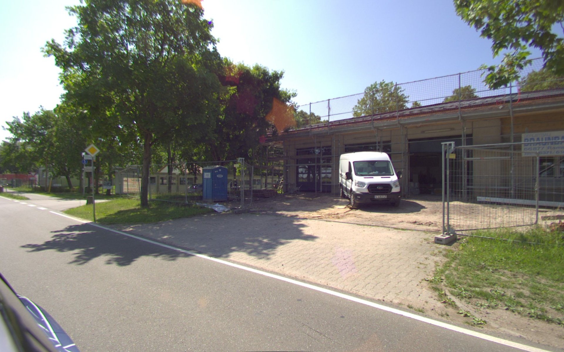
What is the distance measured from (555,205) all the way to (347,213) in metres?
8.77

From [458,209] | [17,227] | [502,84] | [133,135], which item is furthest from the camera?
[133,135]

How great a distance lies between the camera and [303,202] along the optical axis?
16305 mm

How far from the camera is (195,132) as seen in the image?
13.9m

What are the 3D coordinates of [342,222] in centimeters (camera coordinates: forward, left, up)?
(851, -188, -134)

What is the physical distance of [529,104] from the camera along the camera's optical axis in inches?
505

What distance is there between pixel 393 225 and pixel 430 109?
10.2 metres

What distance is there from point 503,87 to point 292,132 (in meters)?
18.1

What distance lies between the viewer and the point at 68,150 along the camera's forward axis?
31163mm

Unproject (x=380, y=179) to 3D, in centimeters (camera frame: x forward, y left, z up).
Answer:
(1201, -422, -20)

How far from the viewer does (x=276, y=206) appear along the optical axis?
609 inches

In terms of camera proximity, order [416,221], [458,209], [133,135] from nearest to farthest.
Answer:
[416,221]
[458,209]
[133,135]

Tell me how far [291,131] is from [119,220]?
13623mm

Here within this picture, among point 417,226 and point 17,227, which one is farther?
point 17,227

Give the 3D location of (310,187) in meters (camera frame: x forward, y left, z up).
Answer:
(23.58, -2.65, -0.95)

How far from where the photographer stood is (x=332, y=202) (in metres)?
14.9

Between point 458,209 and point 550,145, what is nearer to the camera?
point 458,209

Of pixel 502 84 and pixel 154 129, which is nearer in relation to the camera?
pixel 502 84

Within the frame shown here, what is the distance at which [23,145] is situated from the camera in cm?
4459

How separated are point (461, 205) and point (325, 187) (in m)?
10.6

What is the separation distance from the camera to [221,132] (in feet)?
55.9

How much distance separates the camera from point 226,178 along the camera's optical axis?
1832 cm

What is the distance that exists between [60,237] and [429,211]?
12.2 metres
